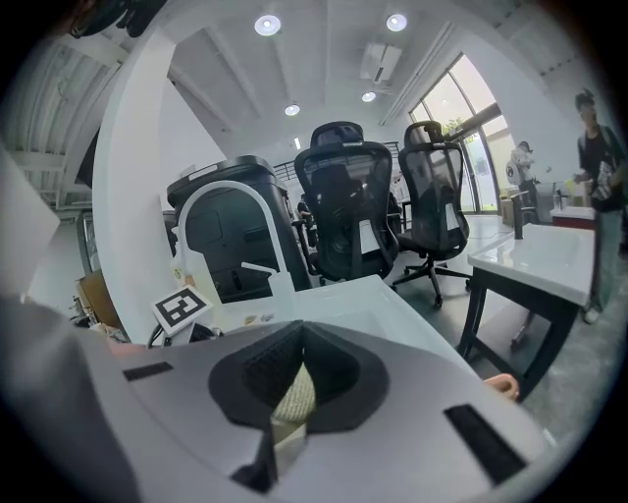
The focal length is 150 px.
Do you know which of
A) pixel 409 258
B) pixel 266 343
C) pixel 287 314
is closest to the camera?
pixel 266 343

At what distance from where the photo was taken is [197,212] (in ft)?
1.750

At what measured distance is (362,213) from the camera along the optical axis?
26.51 inches

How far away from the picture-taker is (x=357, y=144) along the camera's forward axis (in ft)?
1.855

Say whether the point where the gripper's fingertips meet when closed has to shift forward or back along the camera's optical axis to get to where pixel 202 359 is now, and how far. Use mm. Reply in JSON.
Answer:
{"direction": "back", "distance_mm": 57}

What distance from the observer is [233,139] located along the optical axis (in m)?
4.041

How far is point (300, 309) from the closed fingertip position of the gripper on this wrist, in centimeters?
27.9

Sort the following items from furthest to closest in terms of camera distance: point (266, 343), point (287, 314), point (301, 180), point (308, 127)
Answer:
1. point (308, 127)
2. point (301, 180)
3. point (287, 314)
4. point (266, 343)

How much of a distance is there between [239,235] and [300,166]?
39.2 cm

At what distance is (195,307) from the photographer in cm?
14.7

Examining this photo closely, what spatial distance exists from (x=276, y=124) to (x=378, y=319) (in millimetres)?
5927

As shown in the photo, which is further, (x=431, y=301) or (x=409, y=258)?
(x=409, y=258)

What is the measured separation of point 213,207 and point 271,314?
0.482m

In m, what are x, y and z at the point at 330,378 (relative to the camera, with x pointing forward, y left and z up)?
(0.074, -0.013, -0.079)

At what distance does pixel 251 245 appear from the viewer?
57.3 centimetres

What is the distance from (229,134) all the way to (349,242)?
5.695 metres

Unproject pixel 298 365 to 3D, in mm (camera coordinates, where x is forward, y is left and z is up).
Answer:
(95, 7, -88)

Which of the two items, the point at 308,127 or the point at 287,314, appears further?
the point at 308,127

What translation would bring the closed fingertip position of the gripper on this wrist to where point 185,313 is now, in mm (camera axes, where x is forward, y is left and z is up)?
(29, 135, -21)

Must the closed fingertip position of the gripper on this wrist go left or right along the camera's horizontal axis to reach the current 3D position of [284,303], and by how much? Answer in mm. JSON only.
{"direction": "left", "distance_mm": 52}

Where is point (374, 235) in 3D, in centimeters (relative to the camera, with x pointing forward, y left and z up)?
(69.0, -32.3, 7.3)

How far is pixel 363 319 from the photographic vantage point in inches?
12.00

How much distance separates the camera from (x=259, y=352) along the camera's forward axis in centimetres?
6.4

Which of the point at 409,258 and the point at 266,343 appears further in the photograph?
the point at 409,258

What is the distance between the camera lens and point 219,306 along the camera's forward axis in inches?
15.80

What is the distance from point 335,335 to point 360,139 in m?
0.773

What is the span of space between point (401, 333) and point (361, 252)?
0.508 metres
